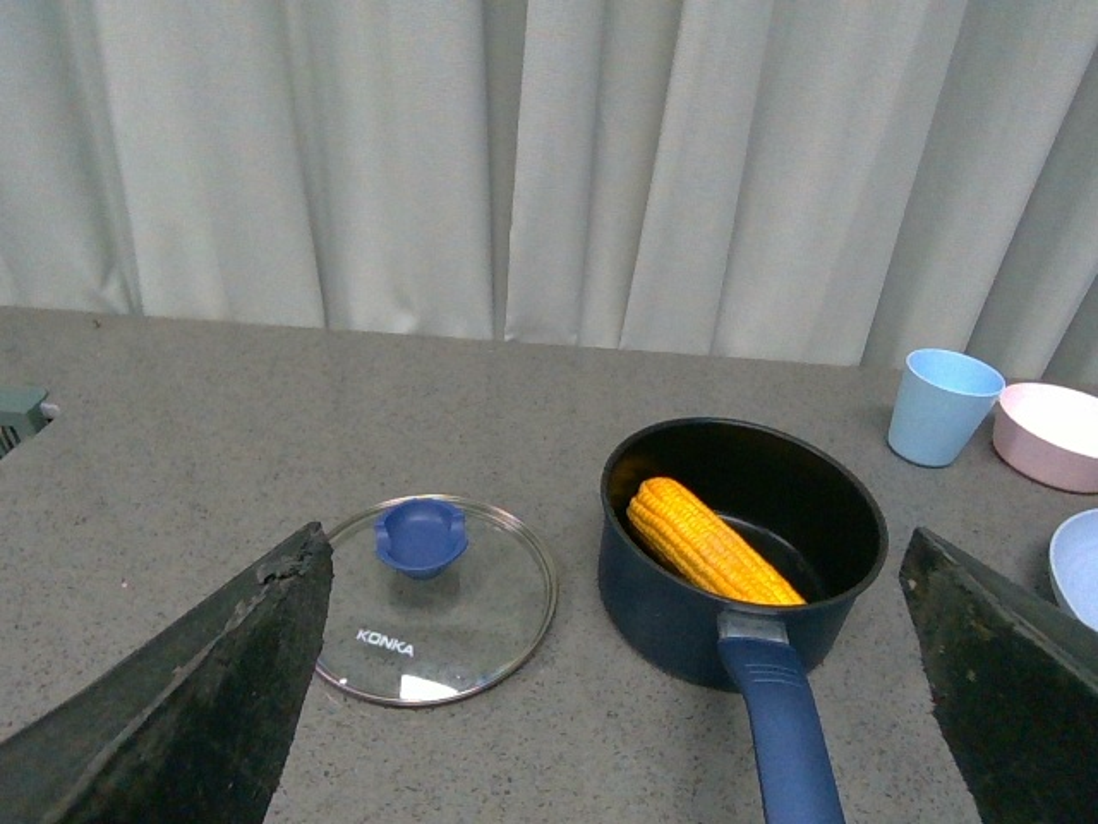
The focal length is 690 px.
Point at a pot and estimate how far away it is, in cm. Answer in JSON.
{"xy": [661, 610], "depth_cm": 37.6}
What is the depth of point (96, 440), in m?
0.56
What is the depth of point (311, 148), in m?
0.65
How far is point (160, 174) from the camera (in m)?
0.66
